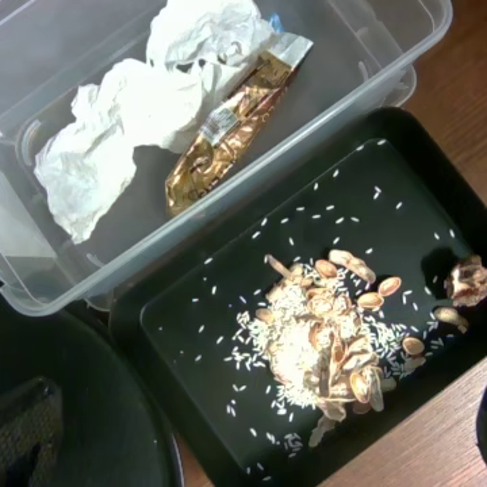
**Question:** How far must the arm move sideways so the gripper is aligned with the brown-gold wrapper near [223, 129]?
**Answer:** Around 3.5 centimeters left.

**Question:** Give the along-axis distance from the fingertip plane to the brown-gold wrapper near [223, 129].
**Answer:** Estimated 27.1 centimeters.

